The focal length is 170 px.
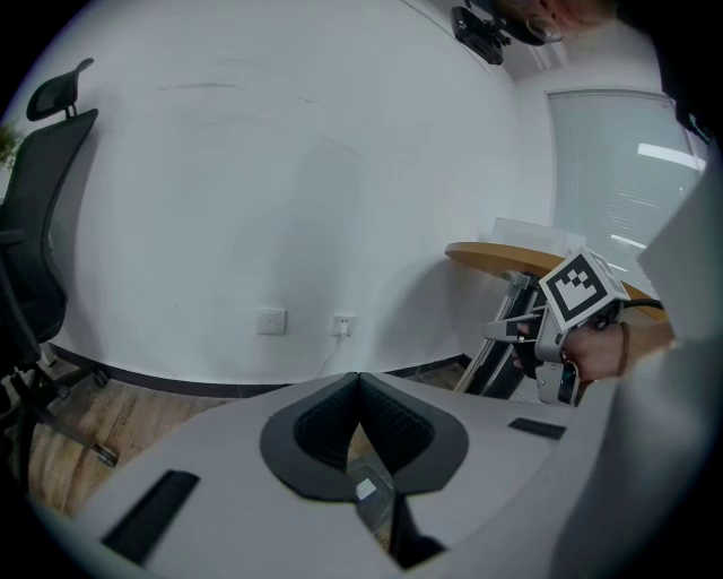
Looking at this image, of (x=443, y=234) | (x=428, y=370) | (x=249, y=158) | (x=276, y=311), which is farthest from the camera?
(x=428, y=370)

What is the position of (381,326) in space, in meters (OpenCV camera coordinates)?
(0.096, 0.148, 0.690)

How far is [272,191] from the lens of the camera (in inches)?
14.51

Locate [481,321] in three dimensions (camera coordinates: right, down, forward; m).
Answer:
(0.911, 0.230, 1.081)

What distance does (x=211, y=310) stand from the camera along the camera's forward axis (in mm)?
406

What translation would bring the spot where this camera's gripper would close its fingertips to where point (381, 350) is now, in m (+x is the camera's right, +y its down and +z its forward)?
(0.098, 0.218, 0.637)

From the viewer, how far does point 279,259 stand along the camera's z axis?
441 millimetres

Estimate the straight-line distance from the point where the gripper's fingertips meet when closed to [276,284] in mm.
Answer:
434

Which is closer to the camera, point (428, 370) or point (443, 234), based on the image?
point (443, 234)

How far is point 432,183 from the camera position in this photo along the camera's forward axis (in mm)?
534

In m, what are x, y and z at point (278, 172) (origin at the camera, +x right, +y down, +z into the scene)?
(-0.199, -0.297, 0.354)

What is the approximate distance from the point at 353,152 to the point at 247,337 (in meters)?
0.643

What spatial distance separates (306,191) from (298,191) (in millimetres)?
21

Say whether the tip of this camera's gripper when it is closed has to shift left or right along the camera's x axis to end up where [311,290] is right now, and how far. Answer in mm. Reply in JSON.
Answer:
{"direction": "left", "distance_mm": 152}

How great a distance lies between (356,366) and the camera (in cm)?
72.7

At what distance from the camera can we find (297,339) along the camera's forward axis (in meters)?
0.560

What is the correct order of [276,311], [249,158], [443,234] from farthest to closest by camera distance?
[443,234], [276,311], [249,158]

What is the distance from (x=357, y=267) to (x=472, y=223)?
617 mm

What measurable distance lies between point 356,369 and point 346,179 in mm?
737

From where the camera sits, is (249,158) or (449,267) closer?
(249,158)

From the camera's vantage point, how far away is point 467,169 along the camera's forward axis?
1.866 ft

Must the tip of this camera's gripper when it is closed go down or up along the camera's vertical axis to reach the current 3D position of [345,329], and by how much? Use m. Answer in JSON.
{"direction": "down", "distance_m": 0.093}

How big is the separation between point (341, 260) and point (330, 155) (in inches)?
11.91

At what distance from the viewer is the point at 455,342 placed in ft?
3.372

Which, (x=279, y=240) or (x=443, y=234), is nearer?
(x=279, y=240)

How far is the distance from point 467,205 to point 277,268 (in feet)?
2.637

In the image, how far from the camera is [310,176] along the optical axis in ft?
1.274
